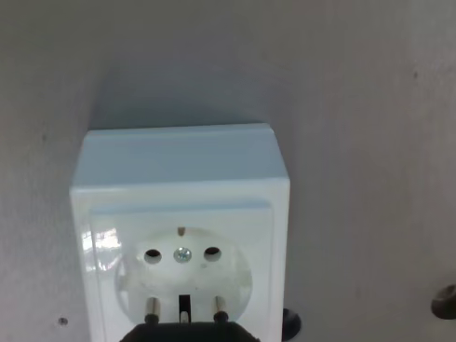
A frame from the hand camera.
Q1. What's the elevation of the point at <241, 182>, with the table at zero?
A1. about 5 cm

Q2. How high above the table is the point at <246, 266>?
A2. about 5 cm

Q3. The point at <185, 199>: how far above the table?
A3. about 5 cm

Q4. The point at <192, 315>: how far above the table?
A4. about 4 cm

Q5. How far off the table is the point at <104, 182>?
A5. about 4 cm

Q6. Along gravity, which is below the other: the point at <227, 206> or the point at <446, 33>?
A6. the point at <446, 33>

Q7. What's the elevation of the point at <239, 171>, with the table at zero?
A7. about 4 cm

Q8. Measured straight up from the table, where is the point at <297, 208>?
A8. about 0 cm

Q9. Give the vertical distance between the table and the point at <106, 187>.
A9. about 5 cm

